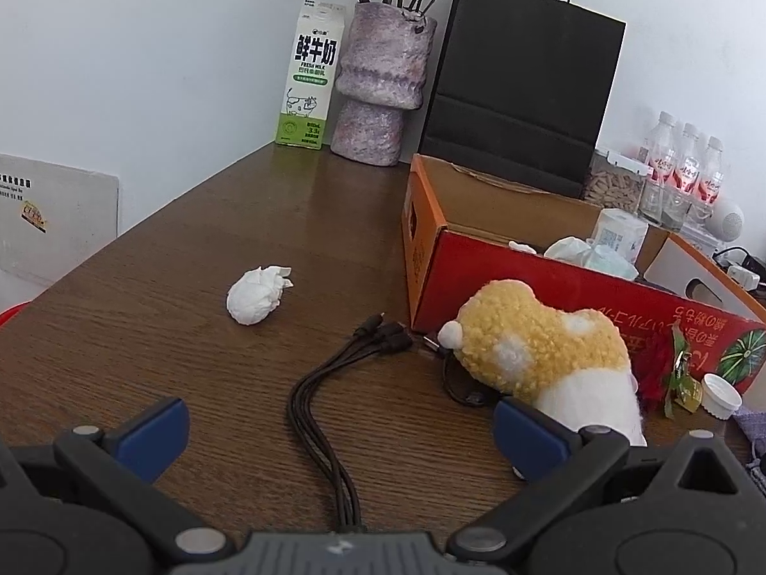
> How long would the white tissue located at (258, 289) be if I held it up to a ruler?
1.7 inches
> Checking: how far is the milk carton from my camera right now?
24.8 inches
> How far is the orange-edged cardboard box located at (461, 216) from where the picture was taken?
19.2 inches
